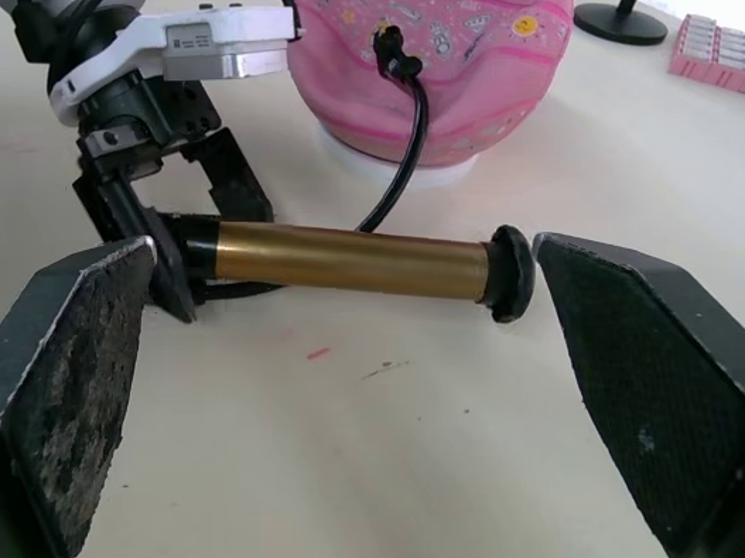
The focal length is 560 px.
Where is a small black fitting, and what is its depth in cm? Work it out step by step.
Position in the image: (511, 263)
Edge pixels: (506, 323), (511, 227)
Apparent span = √((511 − 506)² + (323 − 227)²) = 96 px
Physical span ≈ 4.7 cm
Distance from the camera = focal length × physical span ÷ apparent span = 560 × 4.7 ÷ 96 = 27.4 cm
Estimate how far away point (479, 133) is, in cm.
31.0
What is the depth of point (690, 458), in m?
0.064
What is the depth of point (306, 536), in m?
0.202
